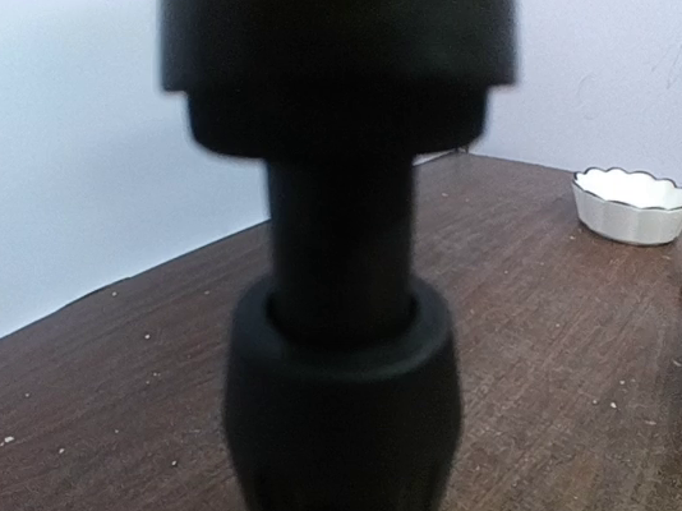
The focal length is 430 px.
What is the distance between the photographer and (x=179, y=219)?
0.485 metres

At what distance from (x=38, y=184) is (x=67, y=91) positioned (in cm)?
10.1

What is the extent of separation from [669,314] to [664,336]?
32 millimetres

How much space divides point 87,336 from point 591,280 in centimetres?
43.0

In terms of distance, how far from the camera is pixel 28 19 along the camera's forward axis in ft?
1.026

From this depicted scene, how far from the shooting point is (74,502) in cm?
17.4

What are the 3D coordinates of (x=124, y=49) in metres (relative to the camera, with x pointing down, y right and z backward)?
(-0.226, -0.234, -0.391)

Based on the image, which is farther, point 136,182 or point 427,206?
point 427,206

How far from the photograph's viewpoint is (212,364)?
27.9 centimetres

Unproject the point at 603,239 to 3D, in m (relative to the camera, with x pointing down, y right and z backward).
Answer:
(-0.019, 0.263, -0.376)

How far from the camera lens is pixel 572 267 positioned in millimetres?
335

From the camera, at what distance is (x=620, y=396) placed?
20.0cm

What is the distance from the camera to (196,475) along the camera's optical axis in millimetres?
193

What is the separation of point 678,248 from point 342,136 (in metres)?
0.456

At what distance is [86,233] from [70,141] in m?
0.101

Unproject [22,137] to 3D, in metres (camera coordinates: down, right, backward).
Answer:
(-0.124, -0.322, -0.344)

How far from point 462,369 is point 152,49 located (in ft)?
1.459

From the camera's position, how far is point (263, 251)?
1.459 feet

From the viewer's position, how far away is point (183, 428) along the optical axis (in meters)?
0.224

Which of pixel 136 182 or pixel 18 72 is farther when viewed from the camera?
pixel 136 182

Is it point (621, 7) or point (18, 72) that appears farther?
point (621, 7)

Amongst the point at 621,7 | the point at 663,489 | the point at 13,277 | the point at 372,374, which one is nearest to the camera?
the point at 372,374

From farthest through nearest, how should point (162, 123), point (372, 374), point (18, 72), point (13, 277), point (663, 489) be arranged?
point (162, 123) → point (13, 277) → point (18, 72) → point (663, 489) → point (372, 374)
